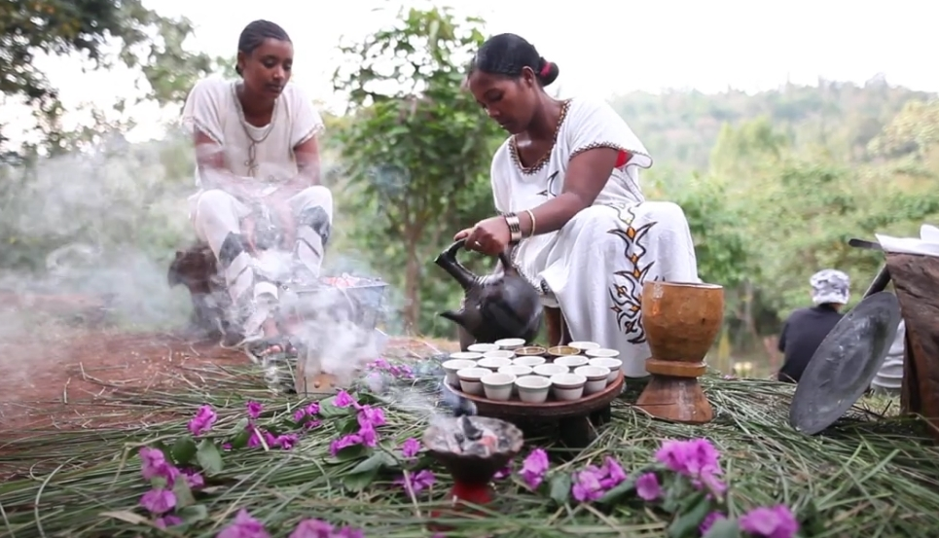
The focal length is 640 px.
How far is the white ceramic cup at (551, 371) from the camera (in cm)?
185.3
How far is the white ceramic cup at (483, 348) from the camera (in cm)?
214.6
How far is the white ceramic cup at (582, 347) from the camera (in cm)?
217.2
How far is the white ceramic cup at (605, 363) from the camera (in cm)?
194.5
